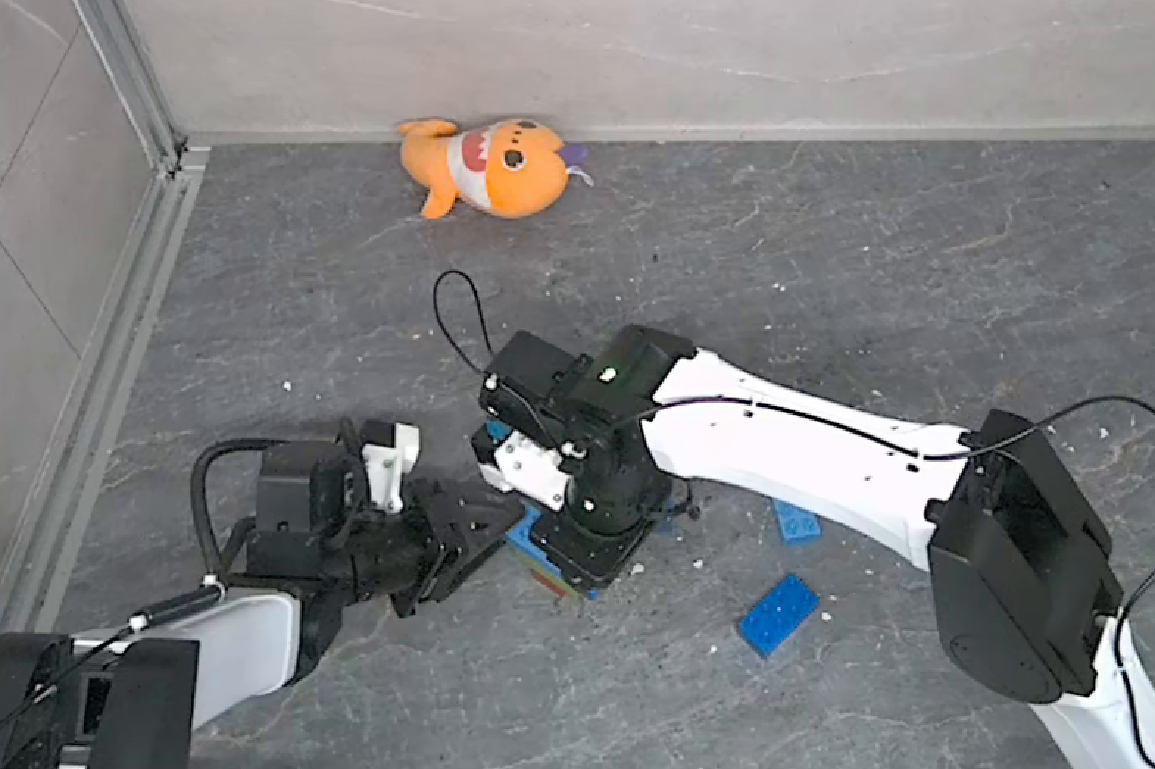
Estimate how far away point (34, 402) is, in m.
1.072
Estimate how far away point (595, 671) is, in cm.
85.8
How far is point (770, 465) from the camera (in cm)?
58.7
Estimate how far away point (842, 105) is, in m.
1.235
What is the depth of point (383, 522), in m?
0.804
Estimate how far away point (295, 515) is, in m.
0.724
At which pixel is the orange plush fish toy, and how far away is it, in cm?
(514, 169), 108.5 cm
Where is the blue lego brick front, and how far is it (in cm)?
(780, 612), 86.8 cm
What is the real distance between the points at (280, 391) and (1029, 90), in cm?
87.8
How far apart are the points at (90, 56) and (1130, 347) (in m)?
1.101
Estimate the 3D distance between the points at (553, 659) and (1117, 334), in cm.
63.2
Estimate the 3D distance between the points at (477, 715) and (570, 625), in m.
0.099
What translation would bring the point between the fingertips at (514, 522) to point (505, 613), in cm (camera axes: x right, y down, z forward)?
-0.8, 7.8, 0.7
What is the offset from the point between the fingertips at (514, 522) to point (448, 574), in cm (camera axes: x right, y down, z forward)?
-4.2, 1.8, -7.6
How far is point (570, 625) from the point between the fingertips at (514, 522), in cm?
9.6
